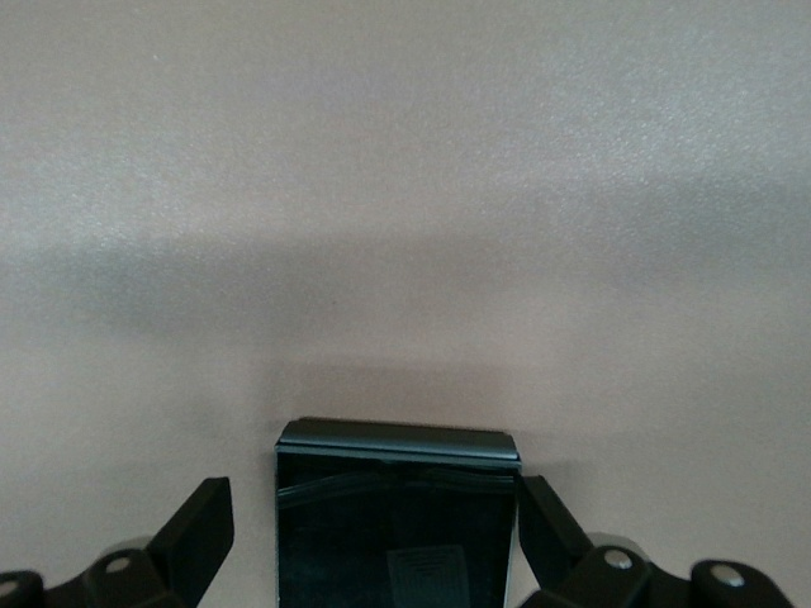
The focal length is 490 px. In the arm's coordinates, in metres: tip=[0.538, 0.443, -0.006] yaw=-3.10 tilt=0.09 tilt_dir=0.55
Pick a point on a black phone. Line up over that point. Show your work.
Black phone: pixel (398, 519)
Going straight down, the gripper lands at: (376, 484)
Offset right in the image ≈ 0.009 m
Offset up in the image ≈ 0.002 m
Image right, in the arm's axes = (cos(yaw), sin(yaw)) = (cos(-3.10), sin(-3.10)) = (-0.999, -0.042)
Image up, in the arm's axes = (-sin(yaw), cos(yaw)) = (0.042, -0.999)
Move = offset right · image right + offset up · image up = 0.009 · (-0.999, -0.042) + 0.002 · (0.042, -0.999) = (-0.009, -0.002) m
Target = tip + move = (0.538, 0.443) + (-0.009, -0.002) = (0.529, 0.441) m
Distance to move = √((-0.009)² + (-0.002)²) = 0.009 m
Lined up already (within 0.02 m)? 0.009 < 0.02, so yes
